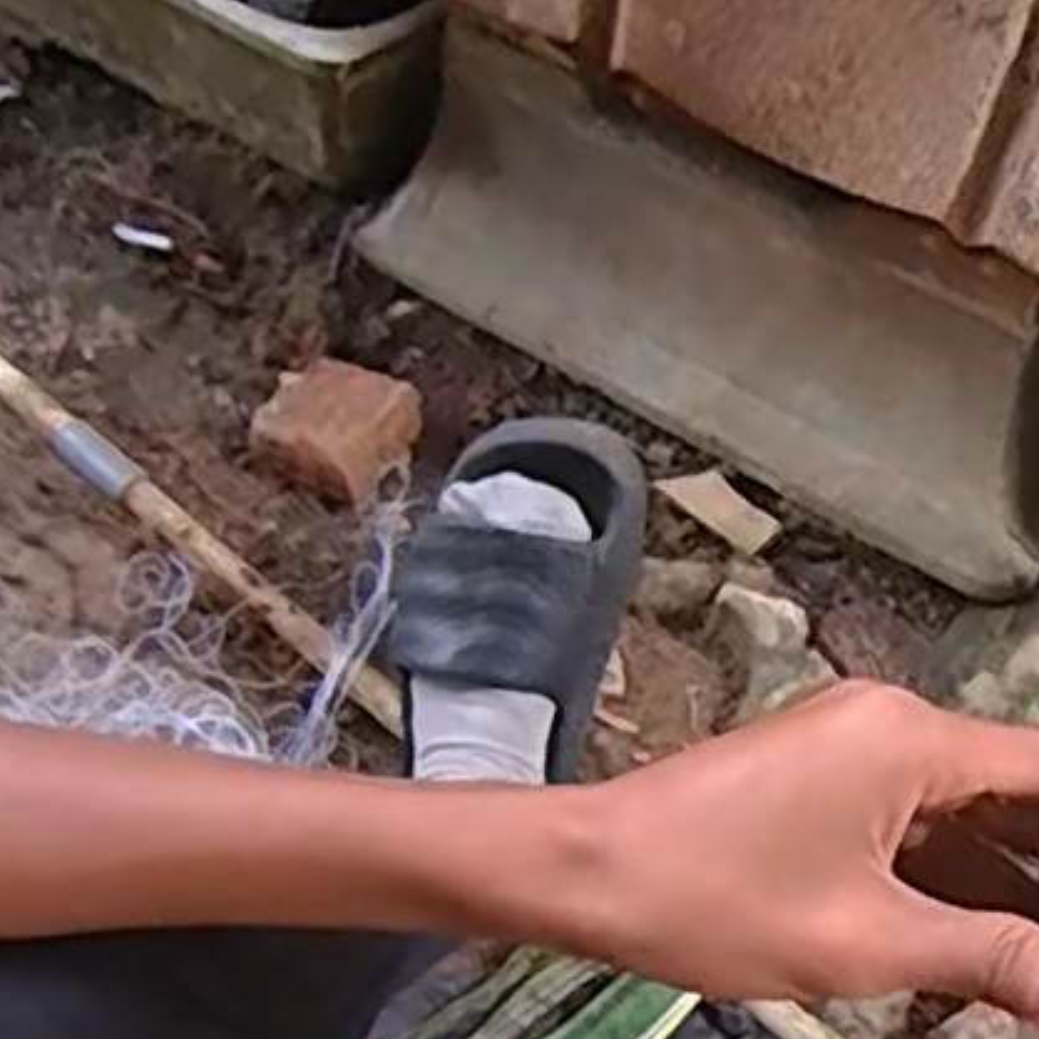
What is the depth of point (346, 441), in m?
0.93
